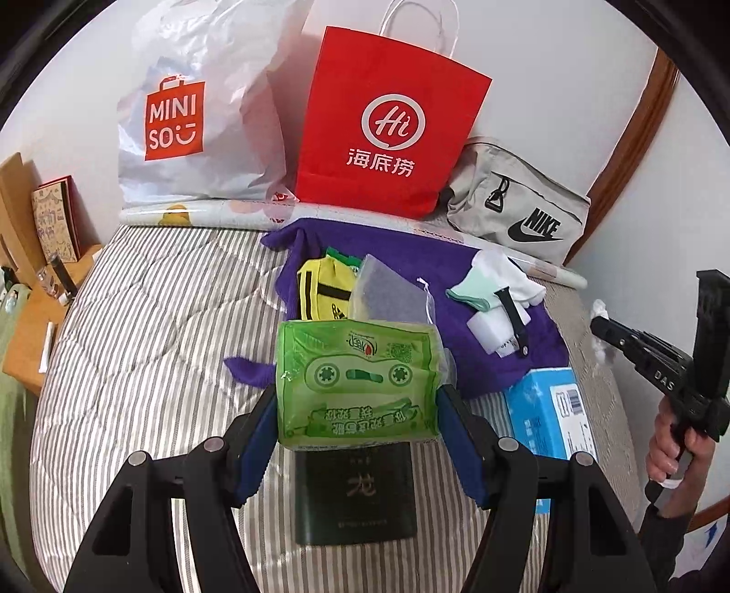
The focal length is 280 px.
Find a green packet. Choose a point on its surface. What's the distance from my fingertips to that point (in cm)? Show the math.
Where the fingertips would meet: pixel (360, 389), depth: about 13.1 cm
Green packet: pixel (353, 383), depth: about 10.7 cm
Forward = object depth - fingertip depth = 10.7 - 13.1 = -2.4 cm
Right of the fingertips: about -0.2 cm
Down from the fingertips: about -0.9 cm
Straight-line distance = sqrt(forward^2 + right^2 + down^2) = sqrt((-2.4)^2 + (-0.2)^2 + (-0.9)^2) = 2.6 cm
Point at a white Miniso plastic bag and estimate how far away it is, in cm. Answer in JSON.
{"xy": [199, 130], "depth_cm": 22.1}
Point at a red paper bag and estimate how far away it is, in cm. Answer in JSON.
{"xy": [391, 110], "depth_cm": 28.7}
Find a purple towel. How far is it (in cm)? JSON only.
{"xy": [442, 264], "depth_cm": 37.5}
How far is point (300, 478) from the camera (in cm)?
14.7
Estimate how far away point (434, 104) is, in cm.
28.0
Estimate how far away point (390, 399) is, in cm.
10.9
